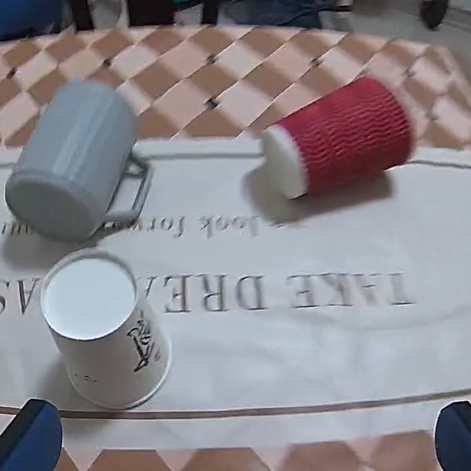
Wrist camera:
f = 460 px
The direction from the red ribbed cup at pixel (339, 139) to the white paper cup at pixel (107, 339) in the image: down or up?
down
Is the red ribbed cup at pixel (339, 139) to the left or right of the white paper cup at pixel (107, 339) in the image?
right
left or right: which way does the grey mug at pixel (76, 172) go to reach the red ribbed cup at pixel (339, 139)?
right
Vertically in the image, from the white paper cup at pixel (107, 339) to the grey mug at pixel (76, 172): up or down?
up
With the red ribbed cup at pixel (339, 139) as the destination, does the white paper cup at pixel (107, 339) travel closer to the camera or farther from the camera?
farther
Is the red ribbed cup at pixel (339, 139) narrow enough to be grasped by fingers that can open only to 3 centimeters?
no
